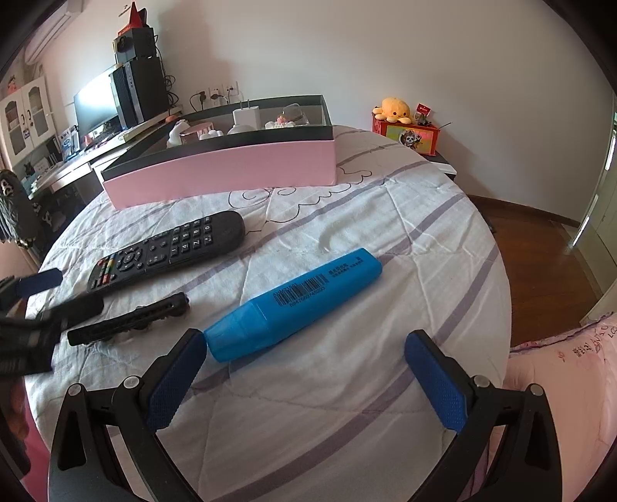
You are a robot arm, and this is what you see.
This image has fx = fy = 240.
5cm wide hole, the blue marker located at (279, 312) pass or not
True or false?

true

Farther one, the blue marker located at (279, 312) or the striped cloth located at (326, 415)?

the blue marker

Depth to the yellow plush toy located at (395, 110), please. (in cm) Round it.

approximately 90cm

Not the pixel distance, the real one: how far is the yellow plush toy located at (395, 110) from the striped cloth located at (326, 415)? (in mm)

approximately 1213mm

